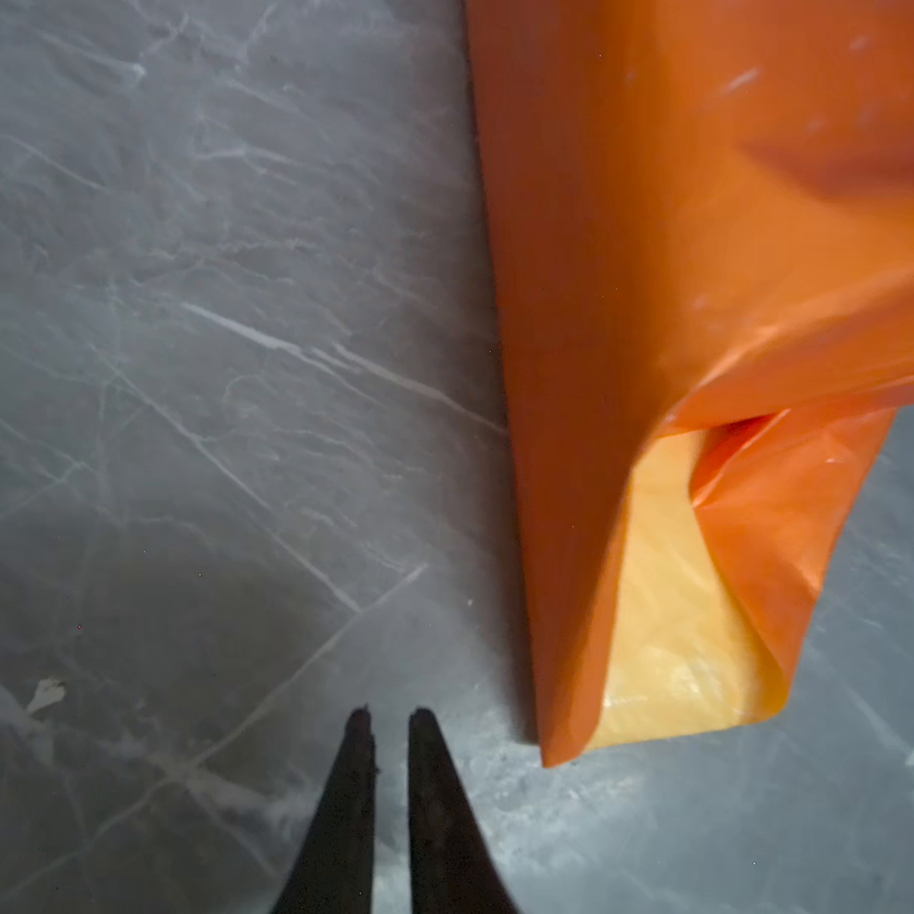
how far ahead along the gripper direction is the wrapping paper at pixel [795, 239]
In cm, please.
Something like 2.4 cm.
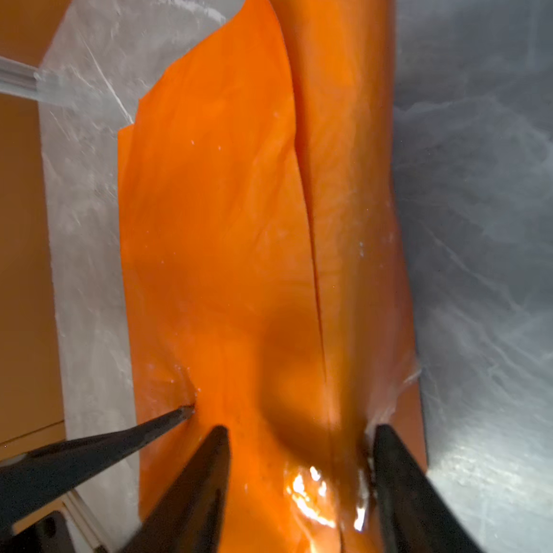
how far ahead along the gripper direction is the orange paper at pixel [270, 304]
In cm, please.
Something like 2.6 cm.
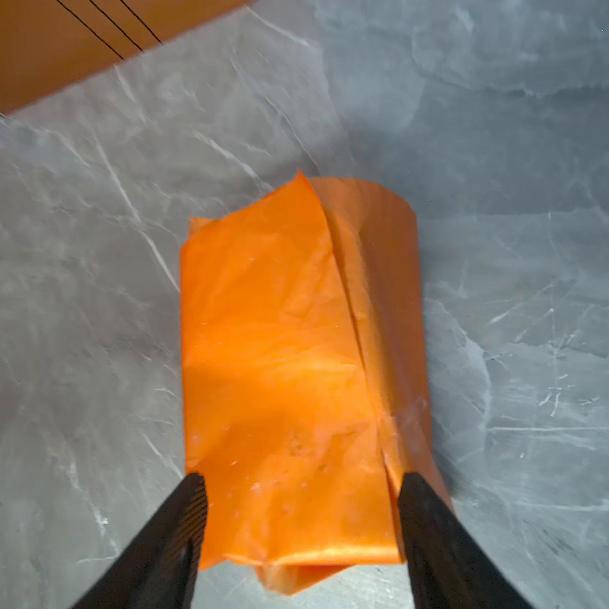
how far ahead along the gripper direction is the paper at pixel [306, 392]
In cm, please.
Something like 7.5 cm.
